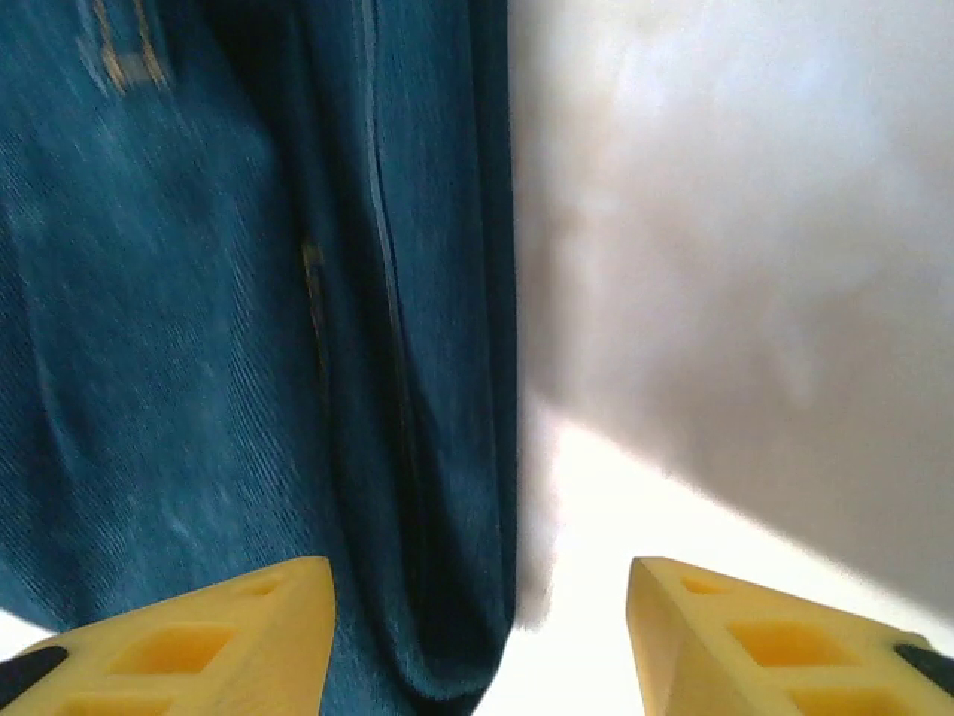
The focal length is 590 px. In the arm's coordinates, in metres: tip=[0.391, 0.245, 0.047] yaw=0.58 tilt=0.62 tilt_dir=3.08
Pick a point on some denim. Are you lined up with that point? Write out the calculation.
Denim: at (260, 321)
Where the gripper would land if it went straight down: (563, 517)
Offset right in the image ≈ -0.056 m
Offset up in the image ≈ 0.041 m
Image right, in the arm's axes = (cos(yaw), sin(yaw)) = (cos(0.58), sin(0.58)) = (0.836, 0.548)
Image up, in the arm's axes = (-sin(yaw), cos(yaw)) = (-0.548, 0.836)
Move = offset right * image right + offset up * image up = -0.056 * (0.836, 0.548) + 0.041 * (-0.548, 0.836) = (-0.069, 0.004) m
New position = tip + move = (0.391, 0.245) + (-0.069, 0.004) = (0.322, 0.249) m
Distance to move = sqrt((-0.069)^2 + 0.004^2) = 0.069 m
Lined up (within 0.02 m)? 0.069 >= 0.02, so no
